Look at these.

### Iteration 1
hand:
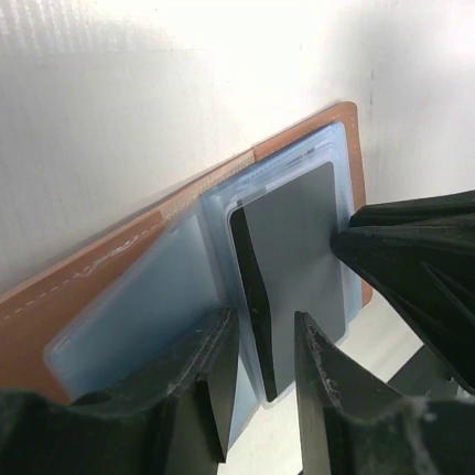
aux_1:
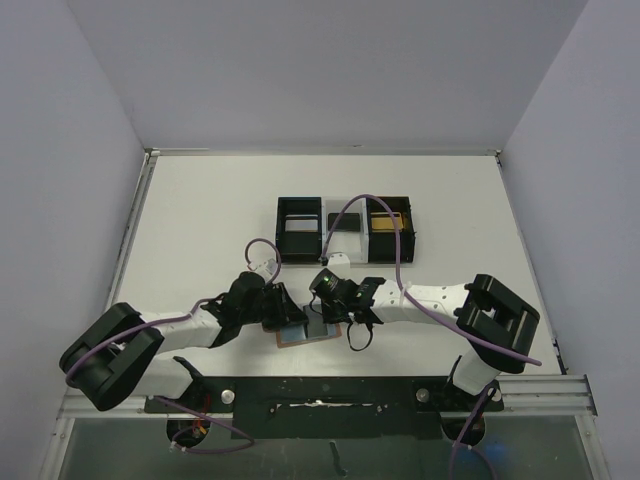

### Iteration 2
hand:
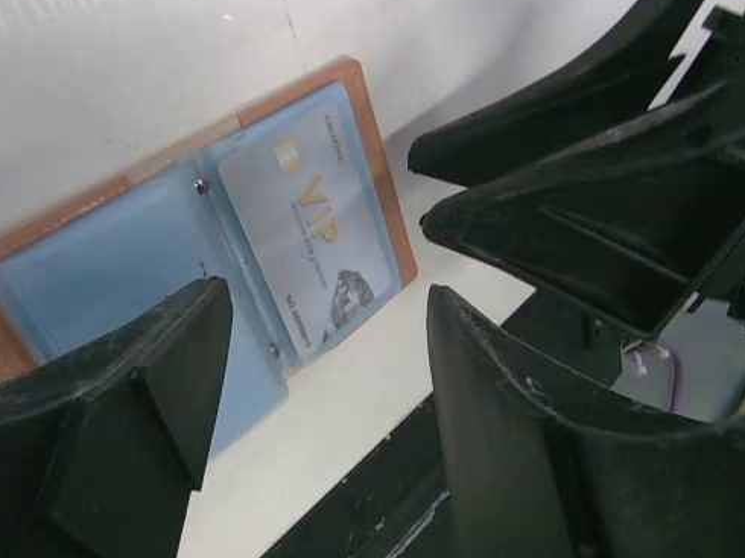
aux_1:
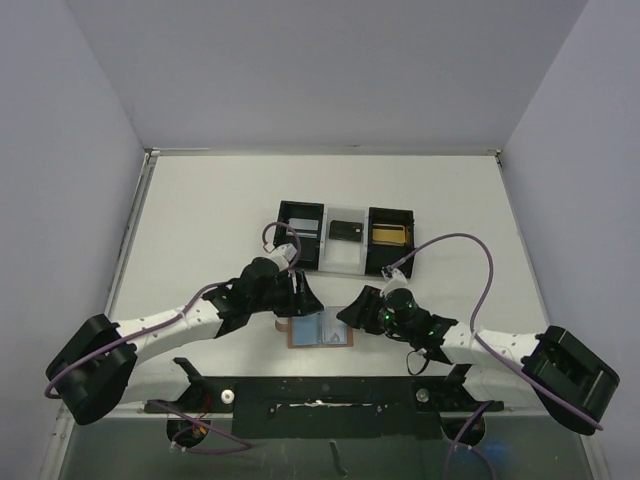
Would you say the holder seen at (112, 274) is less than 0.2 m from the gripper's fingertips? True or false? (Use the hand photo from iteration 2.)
True

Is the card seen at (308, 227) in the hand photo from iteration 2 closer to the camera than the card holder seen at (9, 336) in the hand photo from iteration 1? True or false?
False

